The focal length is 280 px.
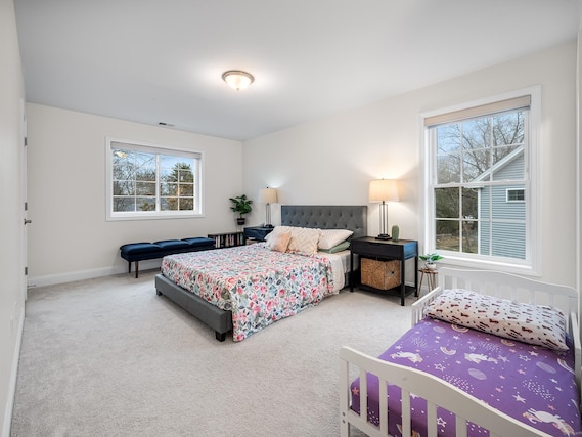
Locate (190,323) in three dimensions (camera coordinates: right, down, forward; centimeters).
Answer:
(-101, 106, 282)

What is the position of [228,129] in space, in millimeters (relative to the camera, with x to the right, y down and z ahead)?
(-1189, -1690, 5338)

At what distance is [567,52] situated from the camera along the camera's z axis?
8.49 feet

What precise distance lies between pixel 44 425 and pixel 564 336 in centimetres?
287

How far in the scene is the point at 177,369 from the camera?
2.04 m

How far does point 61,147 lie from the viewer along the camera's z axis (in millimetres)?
4183

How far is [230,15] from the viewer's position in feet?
7.12

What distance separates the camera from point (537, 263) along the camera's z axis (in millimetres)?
2784

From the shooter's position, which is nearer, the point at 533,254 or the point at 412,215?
the point at 533,254

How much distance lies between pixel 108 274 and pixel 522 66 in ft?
20.1

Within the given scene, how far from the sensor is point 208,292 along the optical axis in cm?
268

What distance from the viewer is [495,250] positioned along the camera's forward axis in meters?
3.15

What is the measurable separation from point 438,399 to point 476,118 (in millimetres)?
3300

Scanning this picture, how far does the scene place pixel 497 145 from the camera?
3114mm

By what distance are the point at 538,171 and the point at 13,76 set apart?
15.3 ft

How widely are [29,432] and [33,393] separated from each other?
1.30ft

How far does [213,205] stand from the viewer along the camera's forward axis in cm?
592

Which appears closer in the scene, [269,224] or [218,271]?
[218,271]

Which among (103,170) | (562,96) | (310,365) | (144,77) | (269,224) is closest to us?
(310,365)

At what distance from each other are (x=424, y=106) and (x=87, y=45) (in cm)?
364

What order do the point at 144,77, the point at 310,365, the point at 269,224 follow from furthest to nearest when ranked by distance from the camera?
1. the point at 269,224
2. the point at 144,77
3. the point at 310,365

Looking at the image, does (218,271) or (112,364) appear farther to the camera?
(218,271)

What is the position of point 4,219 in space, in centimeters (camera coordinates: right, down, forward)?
(-173, 1, 169)
